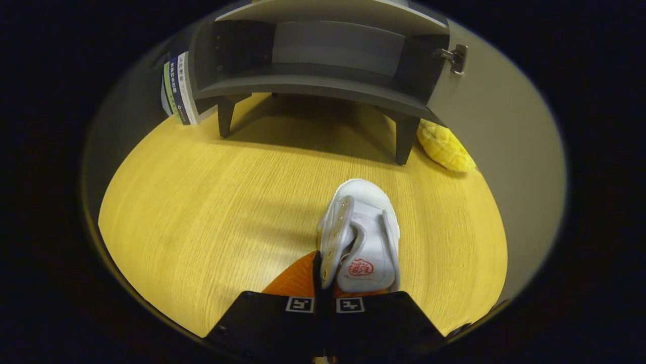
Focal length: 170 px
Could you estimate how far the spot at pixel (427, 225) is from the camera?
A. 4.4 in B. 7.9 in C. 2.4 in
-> B
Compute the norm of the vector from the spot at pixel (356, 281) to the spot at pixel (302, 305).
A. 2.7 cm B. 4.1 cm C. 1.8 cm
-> B
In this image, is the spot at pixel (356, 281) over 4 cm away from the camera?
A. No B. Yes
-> B
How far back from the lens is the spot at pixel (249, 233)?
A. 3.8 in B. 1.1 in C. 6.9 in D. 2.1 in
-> C
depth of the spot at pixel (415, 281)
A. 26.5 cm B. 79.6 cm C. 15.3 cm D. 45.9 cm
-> C
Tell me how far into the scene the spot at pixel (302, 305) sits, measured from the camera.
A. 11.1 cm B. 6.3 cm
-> B
